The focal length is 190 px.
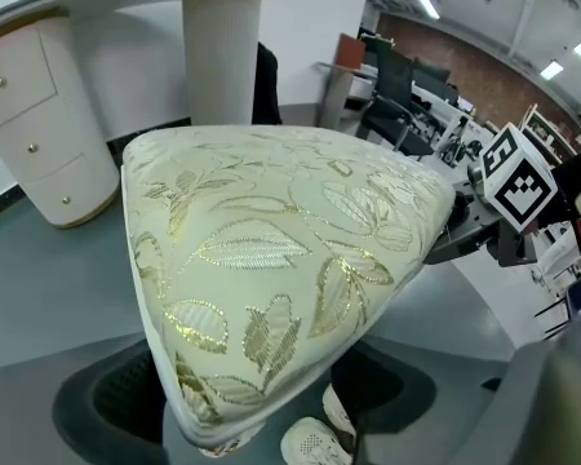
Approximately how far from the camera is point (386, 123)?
143.4 centimetres

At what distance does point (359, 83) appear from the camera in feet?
4.750

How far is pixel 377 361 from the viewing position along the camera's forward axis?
0.275 feet

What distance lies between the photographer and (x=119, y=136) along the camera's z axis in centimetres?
44.4

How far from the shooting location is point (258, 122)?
4.212ft
